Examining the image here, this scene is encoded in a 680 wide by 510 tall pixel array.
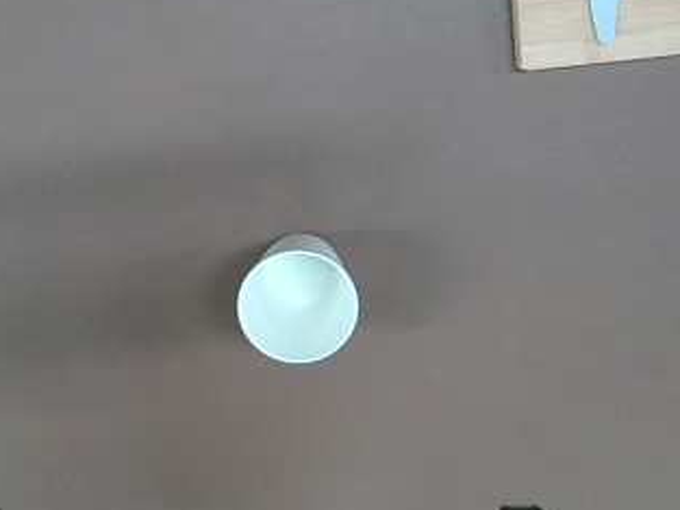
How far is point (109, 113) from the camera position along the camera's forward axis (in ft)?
1.91

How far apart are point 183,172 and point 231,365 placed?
0.15 metres

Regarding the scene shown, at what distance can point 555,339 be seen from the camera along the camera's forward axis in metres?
0.63

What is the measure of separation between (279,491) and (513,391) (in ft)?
0.65

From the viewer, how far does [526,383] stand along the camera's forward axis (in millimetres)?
641

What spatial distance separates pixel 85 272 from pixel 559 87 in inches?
14.29

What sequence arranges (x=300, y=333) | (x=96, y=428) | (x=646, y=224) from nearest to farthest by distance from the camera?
(x=300, y=333), (x=646, y=224), (x=96, y=428)

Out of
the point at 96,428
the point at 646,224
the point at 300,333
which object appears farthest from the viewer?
the point at 96,428

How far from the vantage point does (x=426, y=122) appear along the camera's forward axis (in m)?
0.59

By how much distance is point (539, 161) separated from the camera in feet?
1.95

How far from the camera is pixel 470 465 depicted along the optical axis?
25.97 inches

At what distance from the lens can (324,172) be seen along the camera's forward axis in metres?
0.59

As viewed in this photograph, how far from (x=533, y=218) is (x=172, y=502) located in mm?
354

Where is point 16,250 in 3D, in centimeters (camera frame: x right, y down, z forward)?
(-23.8, -0.3, 60.8)

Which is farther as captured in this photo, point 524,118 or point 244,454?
point 244,454

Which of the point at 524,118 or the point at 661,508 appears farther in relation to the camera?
the point at 661,508

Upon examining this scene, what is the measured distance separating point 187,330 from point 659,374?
353 mm

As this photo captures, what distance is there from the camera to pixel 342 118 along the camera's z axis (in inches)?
23.01

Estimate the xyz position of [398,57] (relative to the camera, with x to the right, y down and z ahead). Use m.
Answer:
(0.040, -0.136, 0.573)

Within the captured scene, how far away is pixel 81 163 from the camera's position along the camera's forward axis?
1.938ft

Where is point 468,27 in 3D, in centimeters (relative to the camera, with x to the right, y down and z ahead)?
(8.7, -15.5, 56.8)

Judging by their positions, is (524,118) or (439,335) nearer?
(524,118)

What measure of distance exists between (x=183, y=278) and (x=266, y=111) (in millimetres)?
137
